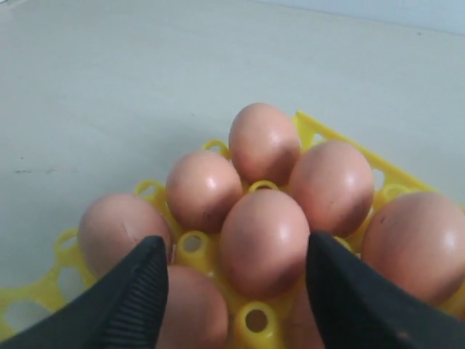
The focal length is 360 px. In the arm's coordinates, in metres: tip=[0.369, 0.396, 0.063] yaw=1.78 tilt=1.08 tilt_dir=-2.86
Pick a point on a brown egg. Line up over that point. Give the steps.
Brown egg: at (331, 182)
Spot straight below the gripper: (246, 307)
Offset right in the image ≈ 0.042 m
Offset up in the image ≈ 0.049 m
Image right, in the arm's axes = (cos(yaw), sin(yaw)) = (cos(1.78), sin(1.78)) = (-0.208, 0.978)
Image up, in the arm's axes = (-sin(yaw), cos(yaw)) = (-0.978, -0.208)
Move = offset right × image right + offset up × image up = 0.042 × (-0.208, 0.978) + 0.049 × (-0.978, -0.208) = (-0.057, 0.031) m
Goal = tip + move = (0.369, 0.396) + (-0.057, 0.031) = (0.312, 0.427) m
Length of the move = √((-0.057)² + 0.031²) = 0.065 m
Lined up before the move (within 0.02 m)? 0.065 ≥ 0.02, so no
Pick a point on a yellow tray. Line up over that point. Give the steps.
Yellow tray: at (44, 292)
Spot straight below the gripper: (246, 307)
Offset right in the image ≈ -0.112 m
Offset up in the image ≈ 0.022 m
Image right, in the arm's axes = (cos(yaw), sin(yaw)) = (cos(1.78), sin(1.78)) = (-0.208, 0.978)
Image up, in the arm's axes = (-sin(yaw), cos(yaw)) = (-0.978, -0.208)
Move = offset right × image right + offset up × image up = -0.112 × (-0.208, 0.978) + 0.022 × (-0.978, -0.208) = (0.002, -0.114) m
Goal = tip + move = (0.369, 0.396) + (0.002, -0.114) = (0.371, 0.282) m
Length of the move = √(0.002² + (-0.114)²) = 0.114 m
Lined up before the move (within 0.02 m)? 0.114 ≥ 0.02, so no
